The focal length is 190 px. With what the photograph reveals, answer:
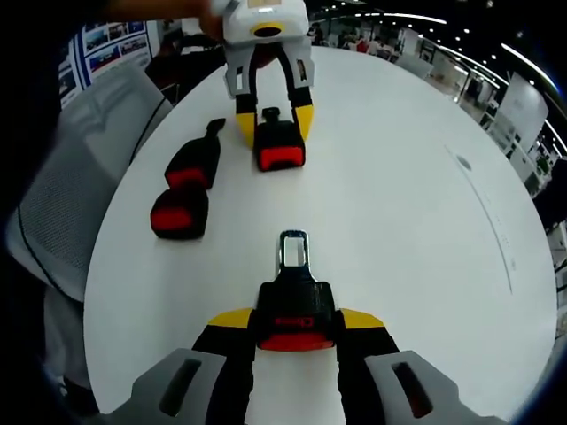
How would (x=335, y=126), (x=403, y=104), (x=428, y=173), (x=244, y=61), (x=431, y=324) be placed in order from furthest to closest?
1. (x=403, y=104)
2. (x=335, y=126)
3. (x=428, y=173)
4. (x=244, y=61)
5. (x=431, y=324)

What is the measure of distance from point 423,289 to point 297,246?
12.5cm

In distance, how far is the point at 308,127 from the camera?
0.199 metres

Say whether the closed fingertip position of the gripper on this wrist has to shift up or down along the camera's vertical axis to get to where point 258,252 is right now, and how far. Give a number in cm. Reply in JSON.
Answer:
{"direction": "up", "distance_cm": 3.5}

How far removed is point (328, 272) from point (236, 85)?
20.7 centimetres

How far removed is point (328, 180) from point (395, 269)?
0.114 meters

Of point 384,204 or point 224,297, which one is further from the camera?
point 384,204

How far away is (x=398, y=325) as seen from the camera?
0.118m

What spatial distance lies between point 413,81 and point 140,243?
1.133 m

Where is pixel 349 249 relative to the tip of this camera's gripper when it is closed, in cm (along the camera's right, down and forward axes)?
(4.8, -3.7, 2.9)

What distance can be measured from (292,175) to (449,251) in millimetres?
198

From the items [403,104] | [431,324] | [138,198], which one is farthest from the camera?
[403,104]

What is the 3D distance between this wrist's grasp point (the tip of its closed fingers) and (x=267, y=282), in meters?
0.030

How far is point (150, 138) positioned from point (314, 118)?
30.6 centimetres

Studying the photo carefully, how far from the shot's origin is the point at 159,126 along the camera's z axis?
0.284 meters

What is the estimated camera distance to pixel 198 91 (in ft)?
1.237

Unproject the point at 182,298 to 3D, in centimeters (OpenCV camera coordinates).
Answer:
(-9.0, 6.6, 12.9)

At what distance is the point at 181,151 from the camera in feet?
0.586

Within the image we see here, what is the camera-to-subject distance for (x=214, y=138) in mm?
202

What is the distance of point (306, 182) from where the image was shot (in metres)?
0.193

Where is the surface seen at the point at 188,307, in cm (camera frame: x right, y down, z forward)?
(-8.3, 7.2, 12.5)

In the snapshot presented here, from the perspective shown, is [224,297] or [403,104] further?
[403,104]

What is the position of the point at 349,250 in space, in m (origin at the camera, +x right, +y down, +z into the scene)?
(0.051, 0.026, 0.154)

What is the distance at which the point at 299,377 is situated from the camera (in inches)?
3.96

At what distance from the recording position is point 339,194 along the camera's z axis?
0.186 meters

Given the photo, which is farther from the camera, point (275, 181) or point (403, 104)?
point (403, 104)

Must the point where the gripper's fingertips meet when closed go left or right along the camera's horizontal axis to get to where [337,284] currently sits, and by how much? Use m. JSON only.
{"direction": "right", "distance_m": 0.034}
